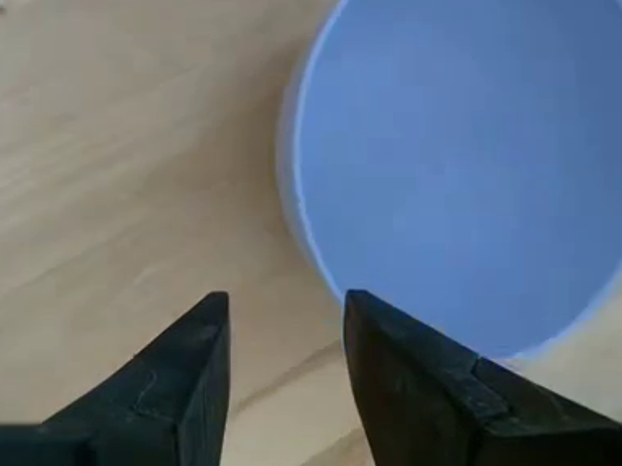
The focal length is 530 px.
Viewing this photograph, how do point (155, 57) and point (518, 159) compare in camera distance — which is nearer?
point (155, 57)

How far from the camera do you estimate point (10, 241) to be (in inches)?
7.43

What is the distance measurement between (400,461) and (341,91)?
0.168 meters

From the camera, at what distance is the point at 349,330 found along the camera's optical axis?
0.339 ft

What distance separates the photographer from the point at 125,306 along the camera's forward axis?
21.1cm

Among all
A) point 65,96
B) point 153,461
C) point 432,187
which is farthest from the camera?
point 432,187

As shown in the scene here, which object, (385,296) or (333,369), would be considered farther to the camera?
(333,369)

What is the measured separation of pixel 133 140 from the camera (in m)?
0.204

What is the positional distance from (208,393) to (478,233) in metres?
0.183

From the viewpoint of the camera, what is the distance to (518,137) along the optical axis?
0.771 ft

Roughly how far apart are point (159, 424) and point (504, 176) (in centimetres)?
21.2

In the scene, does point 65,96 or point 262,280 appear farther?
point 262,280

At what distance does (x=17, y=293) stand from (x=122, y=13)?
0.117m

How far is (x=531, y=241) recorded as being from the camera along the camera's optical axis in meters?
0.231

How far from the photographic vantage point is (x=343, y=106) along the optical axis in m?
0.225

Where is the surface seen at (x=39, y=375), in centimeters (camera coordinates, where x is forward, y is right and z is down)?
(20.0, -10.9, 5.8)

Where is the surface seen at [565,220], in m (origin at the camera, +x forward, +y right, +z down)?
(0.228, 0.102, -0.005)

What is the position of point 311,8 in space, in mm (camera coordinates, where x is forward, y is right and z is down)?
(229, -1, -97)

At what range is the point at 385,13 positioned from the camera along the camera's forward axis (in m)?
0.209

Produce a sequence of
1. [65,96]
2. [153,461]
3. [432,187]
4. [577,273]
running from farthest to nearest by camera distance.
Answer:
[432,187]
[577,273]
[65,96]
[153,461]

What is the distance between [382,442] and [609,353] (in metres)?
0.302

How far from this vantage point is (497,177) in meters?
0.239

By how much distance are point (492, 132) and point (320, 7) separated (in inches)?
3.63
